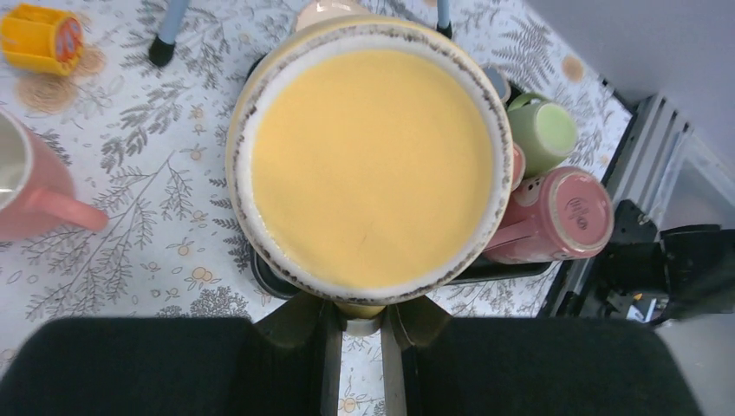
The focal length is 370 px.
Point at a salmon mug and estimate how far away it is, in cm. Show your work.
Position in the image: (557, 218)
Opposite edges: (542, 175), (551, 260)
Size in pixels = √((551 - 542)² + (260 - 175)²) = 85 px
Physical size ≈ 7.9 cm
Depth = focal length · physical size / size in pixels = 370 · 7.9 / 85 = 34.4 cm
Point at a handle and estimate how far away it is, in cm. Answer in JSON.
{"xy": [52, 203], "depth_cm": 22.6}
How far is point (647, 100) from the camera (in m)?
0.608
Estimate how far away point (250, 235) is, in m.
0.076
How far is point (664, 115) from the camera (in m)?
0.593
